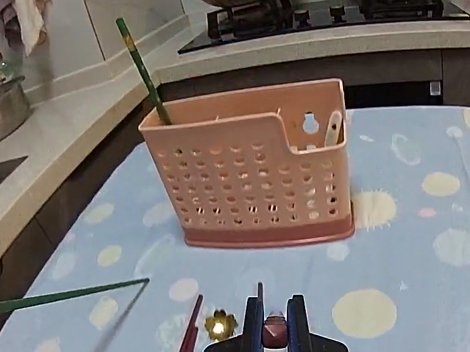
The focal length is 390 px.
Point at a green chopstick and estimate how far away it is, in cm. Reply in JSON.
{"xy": [132, 47], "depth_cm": 34.3}
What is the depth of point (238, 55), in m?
0.837
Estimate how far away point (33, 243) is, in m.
0.530
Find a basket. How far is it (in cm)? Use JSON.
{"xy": [237, 184], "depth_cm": 35.7}
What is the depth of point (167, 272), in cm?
39.5
